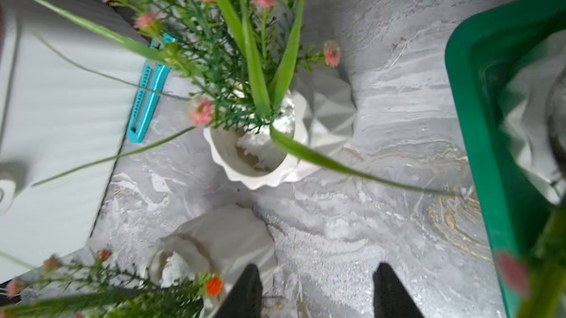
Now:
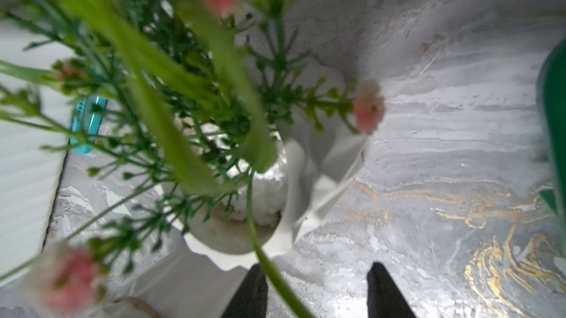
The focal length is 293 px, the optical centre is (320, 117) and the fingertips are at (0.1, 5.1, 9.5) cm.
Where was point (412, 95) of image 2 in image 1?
[386, 81]
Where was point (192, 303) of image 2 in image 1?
[224, 240]
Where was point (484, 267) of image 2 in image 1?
[442, 206]
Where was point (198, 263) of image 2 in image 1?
[228, 217]
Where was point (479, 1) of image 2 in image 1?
[429, 14]
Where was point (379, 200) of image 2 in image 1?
[365, 161]
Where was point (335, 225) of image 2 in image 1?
[333, 185]
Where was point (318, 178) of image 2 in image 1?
[315, 122]
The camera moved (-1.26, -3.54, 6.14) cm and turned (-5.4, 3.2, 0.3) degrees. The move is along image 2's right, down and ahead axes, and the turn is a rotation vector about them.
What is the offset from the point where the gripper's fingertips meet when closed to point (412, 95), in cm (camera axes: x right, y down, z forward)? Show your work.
In image 1: (386, 81)
Lens distortion: small
Without the rotation = (386, 81) rotated by (5.4, -3.2, -0.3) degrees = (370, 53)
Disparity in x = 370 - 412 = -42 px
Pixels from centre = 370 - 320 = 50 px
Depth = (focal length * move right - pixels from centre * move ahead) / disparity = (293 * (-1.26) - 50 * 6.14) / (-42) = (-369.18 - 307) / (-42) = -676.18 / (-42) = 16.1 cm
Right of the camera = (x - centre x) * depth / focal length = (412 - 320) * 16.1 / 293 = 5.1 cm
Down from the camera = (y - centre y) * depth / focal length = (95 - 117) * 16.1 / 293 = -1.2 cm
Offset = (right, down, depth) - fingertips = (5.1, -1.2, 16.1) - (0.1, 5.1, 9.5) = (5.0, -6.3, 6.6) cm
Between the fingers? no
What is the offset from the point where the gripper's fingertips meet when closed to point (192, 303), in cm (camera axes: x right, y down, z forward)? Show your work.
In image 1: (224, 240)
Lens distortion: small
Without the rotation = (224, 240) rotated by (5.4, -3.2, -0.3) degrees = (210, 211)
Disparity in y = 211 - 303 = -92 px
Pixels from centre = 211 - 117 = 94 px
Depth = (focal length * move down - pixels from centre * move ahead) / disparity = (293 * (-3.54) - 94 * 6.14) / (-92) = (-1037.22 - 577.16) / (-92) = -1614.38 / (-92) = 17.5 cm
Right of the camera: about -7.7 cm
Down from the camera: about 10.4 cm
Offset = (right, down, depth) - fingertips = (-7.7, 10.4, 17.5) - (0.1, 5.1, 9.5) = (-7.8, 5.3, 8.0) cm
Between the fingers? no
